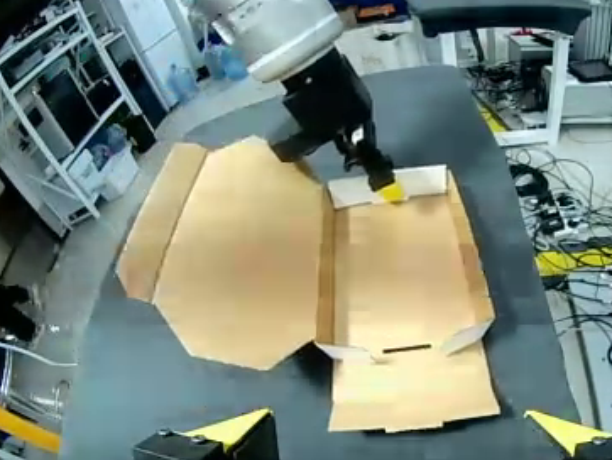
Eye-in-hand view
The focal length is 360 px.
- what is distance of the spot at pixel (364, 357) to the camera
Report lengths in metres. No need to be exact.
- 0.31 m
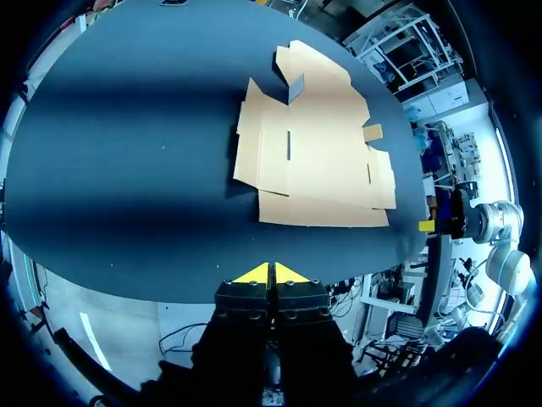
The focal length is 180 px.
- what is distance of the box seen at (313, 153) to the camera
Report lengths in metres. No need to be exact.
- 0.25 m
